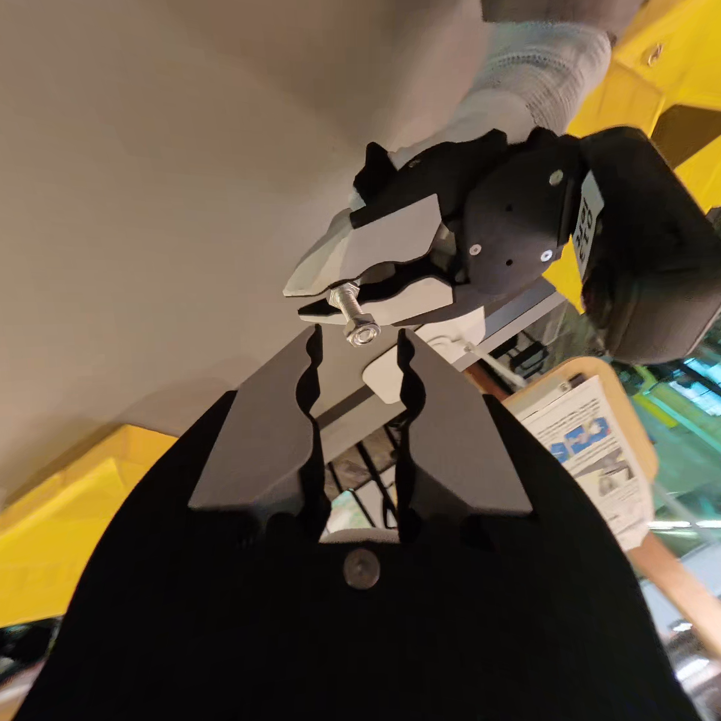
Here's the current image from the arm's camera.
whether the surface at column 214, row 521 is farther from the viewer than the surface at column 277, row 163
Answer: No
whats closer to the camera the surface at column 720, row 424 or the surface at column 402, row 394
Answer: Pretty sure it's the surface at column 402, row 394.
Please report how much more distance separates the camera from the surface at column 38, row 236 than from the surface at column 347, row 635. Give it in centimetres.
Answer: 15.0 cm behind.
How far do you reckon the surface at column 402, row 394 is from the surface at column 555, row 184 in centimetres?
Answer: They're about 12.0 cm apart.
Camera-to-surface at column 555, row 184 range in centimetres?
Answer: 13.7 cm.
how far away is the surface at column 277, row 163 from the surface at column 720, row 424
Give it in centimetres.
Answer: They're about 622.2 cm apart.
